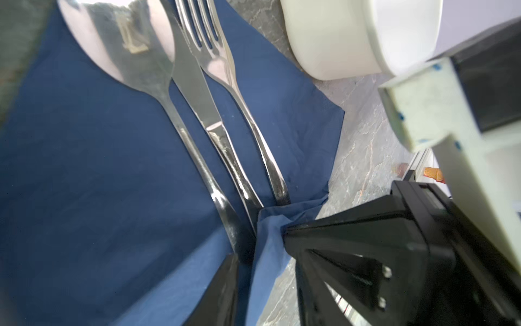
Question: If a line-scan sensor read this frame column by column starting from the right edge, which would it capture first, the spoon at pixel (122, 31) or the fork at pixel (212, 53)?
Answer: The fork

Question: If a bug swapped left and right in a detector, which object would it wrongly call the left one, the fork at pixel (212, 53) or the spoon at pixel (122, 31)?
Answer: The fork

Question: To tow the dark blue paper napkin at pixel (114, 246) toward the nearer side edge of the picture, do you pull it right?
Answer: No

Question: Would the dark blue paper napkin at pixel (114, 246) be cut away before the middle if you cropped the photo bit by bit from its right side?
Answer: No

